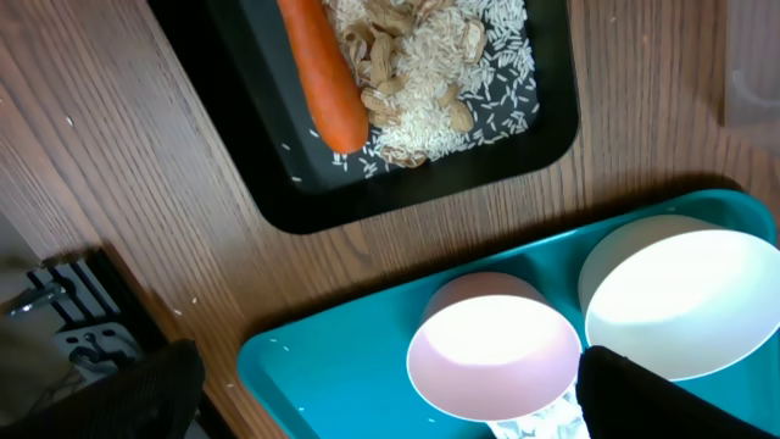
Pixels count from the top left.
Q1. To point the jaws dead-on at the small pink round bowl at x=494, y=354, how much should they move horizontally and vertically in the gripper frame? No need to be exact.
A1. The gripper should go 8 centimetres right and 17 centimetres down.

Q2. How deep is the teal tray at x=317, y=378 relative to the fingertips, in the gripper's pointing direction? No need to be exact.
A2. Close to 19 centimetres.

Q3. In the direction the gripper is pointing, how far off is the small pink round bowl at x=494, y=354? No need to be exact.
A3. 17 centimetres or so.

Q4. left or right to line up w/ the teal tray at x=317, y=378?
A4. Left, as far as I can tell.

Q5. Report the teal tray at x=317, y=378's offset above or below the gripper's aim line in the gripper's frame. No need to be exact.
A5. The up/down move of the end effector in its own frame that lines it up with the teal tray at x=317, y=378 is 21 centimetres down.

